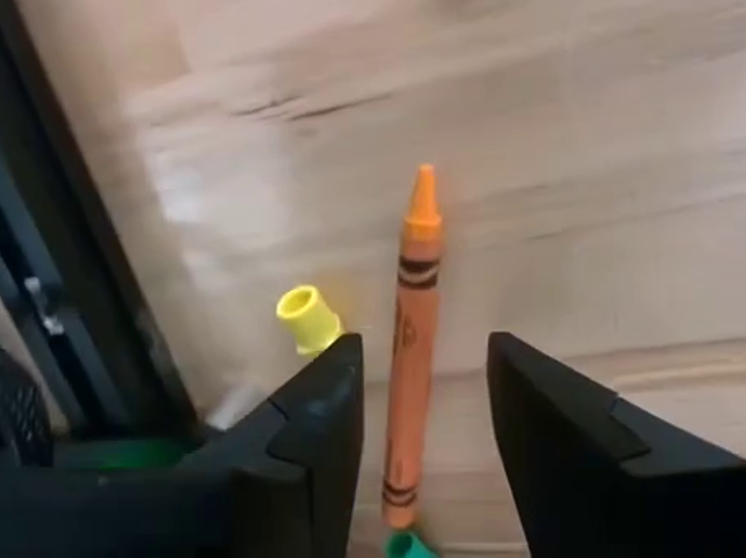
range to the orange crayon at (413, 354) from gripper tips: 0.4 cm
